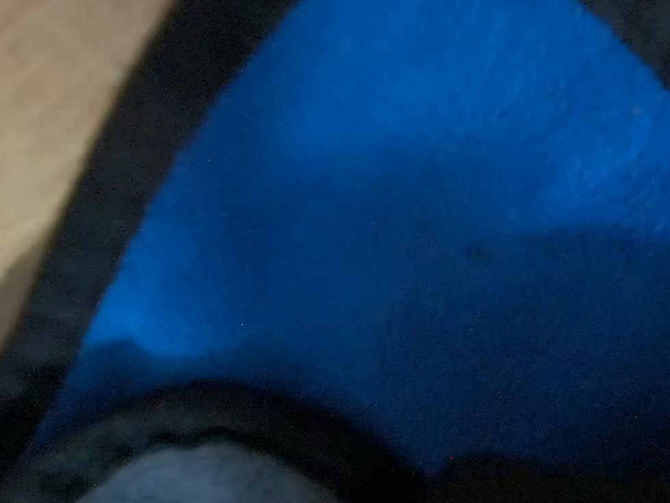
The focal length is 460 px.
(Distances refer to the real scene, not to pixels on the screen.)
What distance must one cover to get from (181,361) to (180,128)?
41 mm

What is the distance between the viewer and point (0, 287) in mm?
105

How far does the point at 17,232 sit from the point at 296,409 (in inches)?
2.27

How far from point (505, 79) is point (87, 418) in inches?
3.98

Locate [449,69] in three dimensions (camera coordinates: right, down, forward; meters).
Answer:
(0.019, -0.028, 0.076)

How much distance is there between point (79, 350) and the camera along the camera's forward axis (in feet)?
0.34

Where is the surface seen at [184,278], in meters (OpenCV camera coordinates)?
(-0.026, 0.005, 0.096)

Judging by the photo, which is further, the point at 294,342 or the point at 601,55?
the point at 294,342

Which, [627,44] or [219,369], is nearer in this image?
[627,44]

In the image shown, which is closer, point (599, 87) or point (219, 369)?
point (599, 87)

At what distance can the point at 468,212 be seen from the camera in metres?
0.08

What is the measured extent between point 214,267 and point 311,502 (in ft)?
0.15

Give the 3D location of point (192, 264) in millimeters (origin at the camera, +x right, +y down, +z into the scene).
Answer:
(-24, 3, 95)

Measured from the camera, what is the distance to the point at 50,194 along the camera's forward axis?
0.323 ft

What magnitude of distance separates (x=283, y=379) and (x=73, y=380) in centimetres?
4.2

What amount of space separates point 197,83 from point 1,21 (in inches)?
1.22

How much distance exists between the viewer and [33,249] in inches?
4.00

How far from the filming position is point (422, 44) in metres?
0.08

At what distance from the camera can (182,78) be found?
0.09 metres

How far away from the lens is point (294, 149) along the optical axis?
86mm

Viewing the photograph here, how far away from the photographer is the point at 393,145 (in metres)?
0.08
